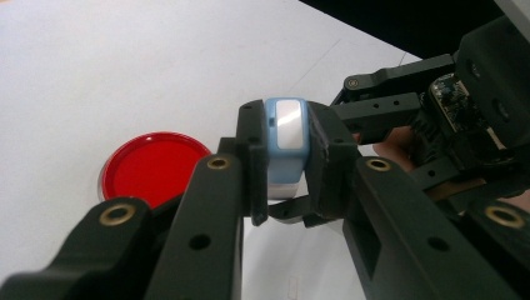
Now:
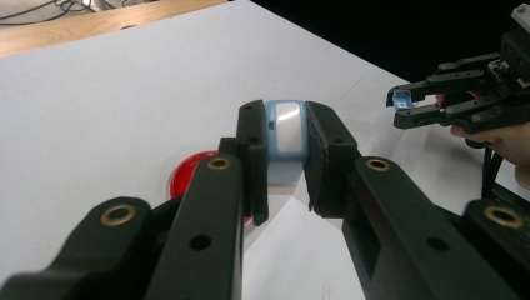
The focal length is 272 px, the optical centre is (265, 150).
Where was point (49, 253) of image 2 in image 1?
out of view
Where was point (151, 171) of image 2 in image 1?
[85, 161]
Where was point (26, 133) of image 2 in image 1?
out of view
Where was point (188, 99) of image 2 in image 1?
[133, 72]
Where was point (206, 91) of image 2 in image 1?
[157, 63]
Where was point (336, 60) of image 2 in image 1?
[310, 22]
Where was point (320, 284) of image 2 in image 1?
[286, 278]
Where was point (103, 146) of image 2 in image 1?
[22, 134]
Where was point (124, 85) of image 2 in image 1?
[53, 59]
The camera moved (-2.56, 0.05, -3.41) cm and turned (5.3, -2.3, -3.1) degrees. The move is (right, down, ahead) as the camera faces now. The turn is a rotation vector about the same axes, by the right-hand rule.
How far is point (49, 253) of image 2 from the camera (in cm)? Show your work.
In image 1: out of view, so can't triangulate
Depth ≈ 17.5 cm
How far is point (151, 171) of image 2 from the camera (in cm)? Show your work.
In image 1: (85, 161)
Lens distortion: small
With the camera's turn undone = (85, 161) rotated by (-5.3, 2.3, 3.1) degrees = (98, 176)
Parallax in x = 98 − 151 = -53 px
Pixels from centre = 98 − 265 = -167 px
Depth = (focal length × move right − pixels from centre × move ahead) ÷ parallax = (272 × (-2.56) − (-167) × (-3.41)) ÷ (-53) = (-696.32 − 569.47) ÷ (-53) = -1265.79 ÷ (-53) = 23.9 cm
